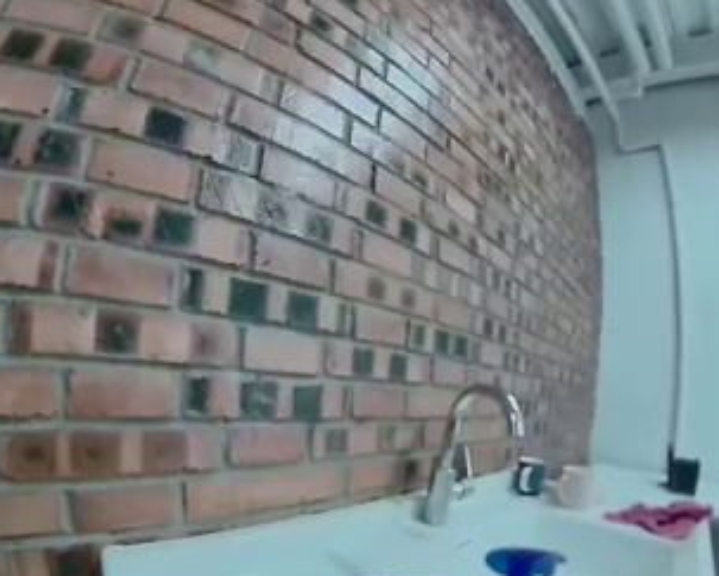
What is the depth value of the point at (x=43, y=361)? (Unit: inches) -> approx. 10.9in
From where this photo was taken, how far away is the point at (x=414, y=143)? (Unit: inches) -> approx. 27.1in
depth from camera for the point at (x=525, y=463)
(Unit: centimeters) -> approx. 74.7cm
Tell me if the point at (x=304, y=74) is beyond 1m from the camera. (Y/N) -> N
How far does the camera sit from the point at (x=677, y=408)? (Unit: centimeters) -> approx. 117.0cm
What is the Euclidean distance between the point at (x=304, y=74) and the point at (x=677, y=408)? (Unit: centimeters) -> approx. 175.2cm
